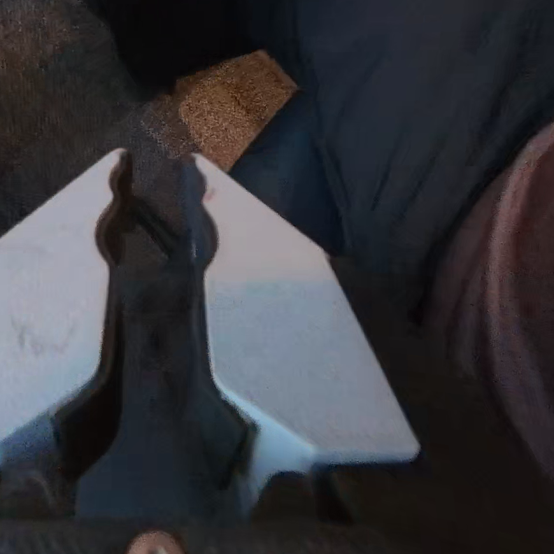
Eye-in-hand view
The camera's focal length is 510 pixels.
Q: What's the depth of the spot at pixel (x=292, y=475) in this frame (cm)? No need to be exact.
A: 7
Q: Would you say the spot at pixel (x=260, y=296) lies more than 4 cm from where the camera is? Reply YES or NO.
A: YES
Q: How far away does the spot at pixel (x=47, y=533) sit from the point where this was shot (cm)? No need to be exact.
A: 5
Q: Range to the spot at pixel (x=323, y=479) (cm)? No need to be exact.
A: 7
